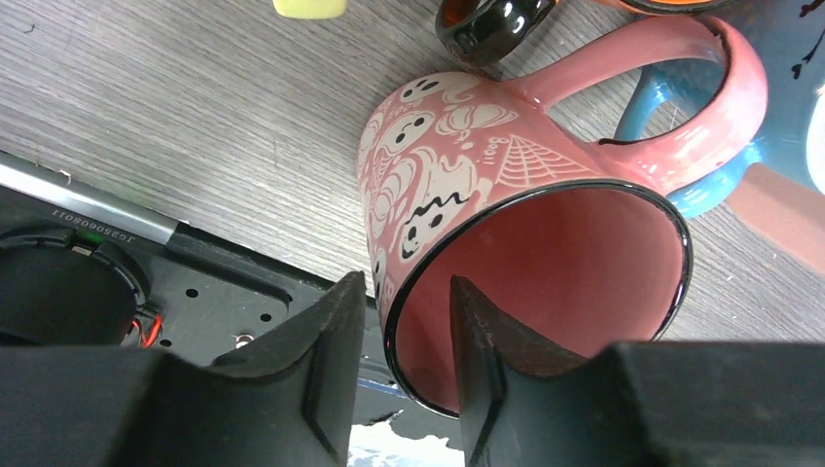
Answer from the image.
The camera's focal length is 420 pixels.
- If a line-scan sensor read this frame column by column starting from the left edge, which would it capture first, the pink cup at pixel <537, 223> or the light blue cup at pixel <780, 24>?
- the pink cup
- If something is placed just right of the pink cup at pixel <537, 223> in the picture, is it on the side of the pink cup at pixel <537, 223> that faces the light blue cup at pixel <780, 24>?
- yes
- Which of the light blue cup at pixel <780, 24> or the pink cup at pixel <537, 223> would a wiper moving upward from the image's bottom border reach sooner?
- the pink cup
